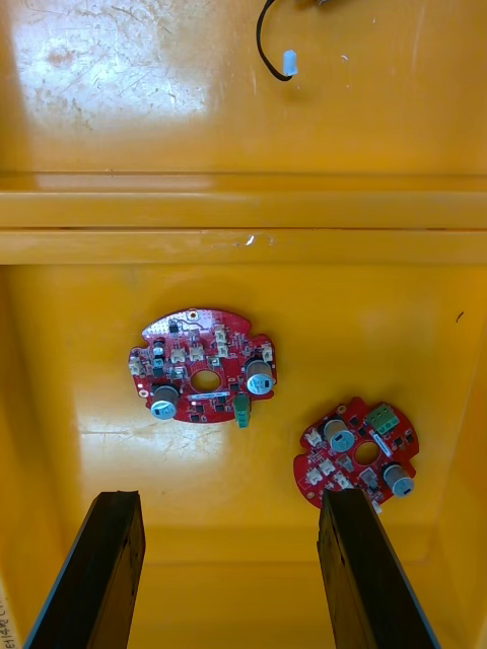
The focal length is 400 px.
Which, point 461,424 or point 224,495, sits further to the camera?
point 224,495

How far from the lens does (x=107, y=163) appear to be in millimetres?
220

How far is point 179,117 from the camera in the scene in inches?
8.32

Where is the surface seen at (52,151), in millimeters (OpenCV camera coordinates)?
(-100, -90, 218)

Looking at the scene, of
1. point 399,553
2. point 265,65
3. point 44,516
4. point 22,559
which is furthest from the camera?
point 399,553

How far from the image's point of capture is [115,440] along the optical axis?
286mm

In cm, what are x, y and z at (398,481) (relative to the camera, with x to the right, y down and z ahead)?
(11.3, 11.5, 27.2)

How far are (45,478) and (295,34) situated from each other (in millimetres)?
327

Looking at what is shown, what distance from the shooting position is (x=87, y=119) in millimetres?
212

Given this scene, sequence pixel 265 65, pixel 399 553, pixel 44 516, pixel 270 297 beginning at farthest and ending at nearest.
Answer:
pixel 399 553, pixel 44 516, pixel 270 297, pixel 265 65

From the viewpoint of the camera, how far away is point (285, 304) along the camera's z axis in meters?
0.25

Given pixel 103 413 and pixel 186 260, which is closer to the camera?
pixel 186 260

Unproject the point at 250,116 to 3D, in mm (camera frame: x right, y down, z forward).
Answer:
(9, -106, 211)

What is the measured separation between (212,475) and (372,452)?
4.65 inches

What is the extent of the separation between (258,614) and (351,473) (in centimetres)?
13.5

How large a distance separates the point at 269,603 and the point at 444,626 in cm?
12.8

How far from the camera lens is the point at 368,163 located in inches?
8.62

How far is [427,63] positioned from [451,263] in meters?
0.11

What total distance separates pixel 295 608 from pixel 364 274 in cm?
26.3

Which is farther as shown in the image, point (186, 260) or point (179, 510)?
point (179, 510)

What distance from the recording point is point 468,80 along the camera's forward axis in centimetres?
20.4

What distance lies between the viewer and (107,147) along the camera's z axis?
0.22 metres

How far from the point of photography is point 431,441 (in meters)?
0.29
